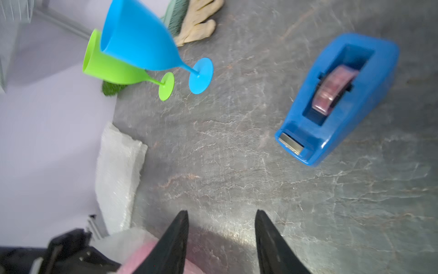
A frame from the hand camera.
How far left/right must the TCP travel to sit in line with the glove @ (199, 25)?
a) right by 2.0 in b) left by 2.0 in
b
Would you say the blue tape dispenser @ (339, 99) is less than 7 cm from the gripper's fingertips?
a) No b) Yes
a
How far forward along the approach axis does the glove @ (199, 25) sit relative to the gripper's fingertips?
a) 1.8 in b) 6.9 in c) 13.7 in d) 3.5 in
c
